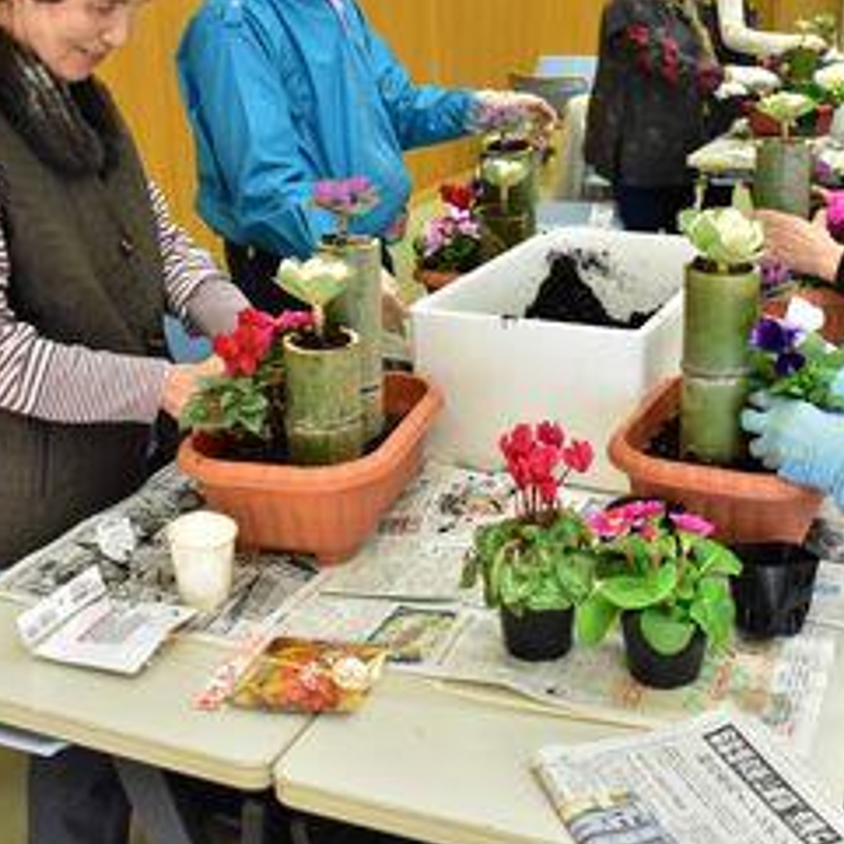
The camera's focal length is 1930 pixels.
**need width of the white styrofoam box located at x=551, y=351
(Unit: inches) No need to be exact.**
It measures about 15 in.

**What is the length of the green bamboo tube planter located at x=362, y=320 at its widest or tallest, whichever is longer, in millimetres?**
I'd put the green bamboo tube planter located at x=362, y=320 at 276 mm.

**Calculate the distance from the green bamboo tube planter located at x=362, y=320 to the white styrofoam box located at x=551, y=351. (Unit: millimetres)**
They're about 277 mm apart.

